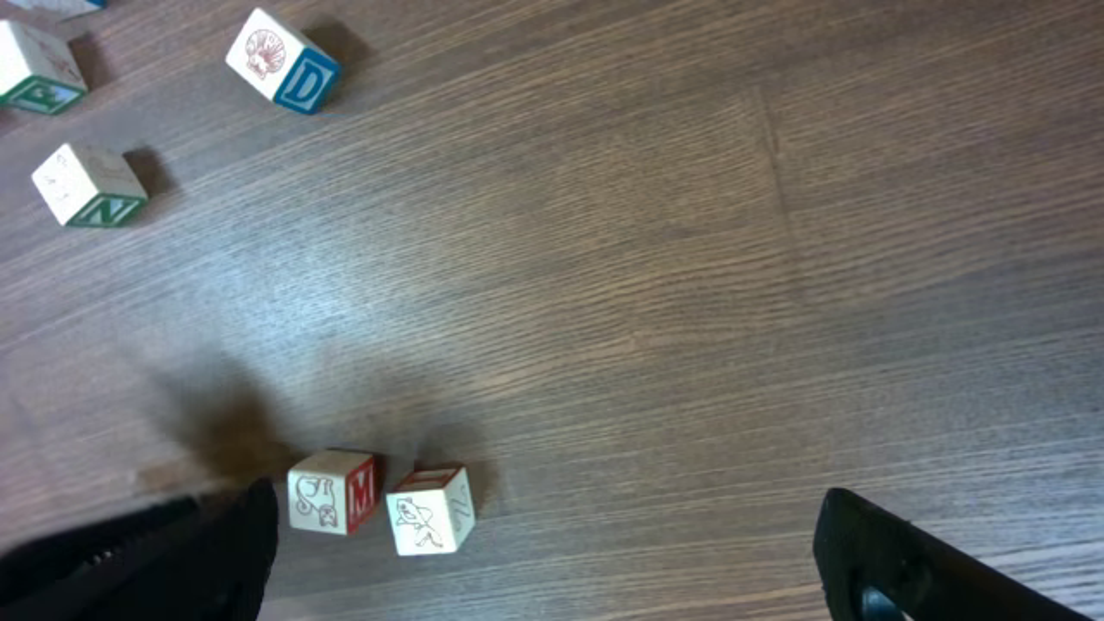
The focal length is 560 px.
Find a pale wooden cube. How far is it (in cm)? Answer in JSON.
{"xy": [282, 62], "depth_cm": 24.9}
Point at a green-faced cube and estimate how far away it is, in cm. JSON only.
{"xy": [90, 188], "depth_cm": 27.5}
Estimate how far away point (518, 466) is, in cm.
27.5
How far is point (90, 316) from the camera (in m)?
0.317
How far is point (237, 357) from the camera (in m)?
0.300
